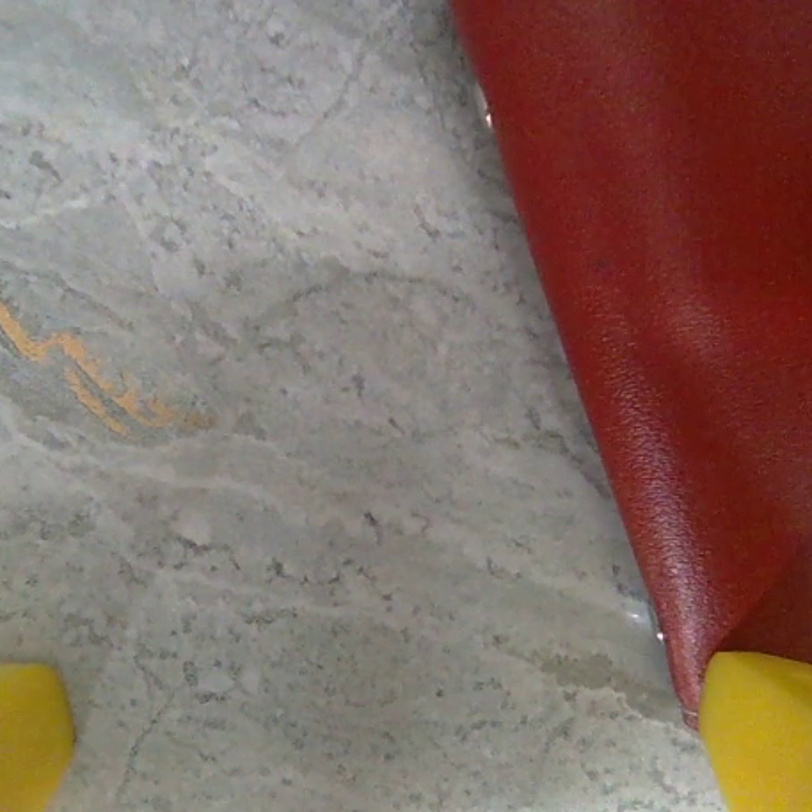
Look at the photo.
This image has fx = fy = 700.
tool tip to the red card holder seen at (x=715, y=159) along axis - 18 millimeters
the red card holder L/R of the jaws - Right
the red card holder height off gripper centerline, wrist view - Up by 65 millimeters
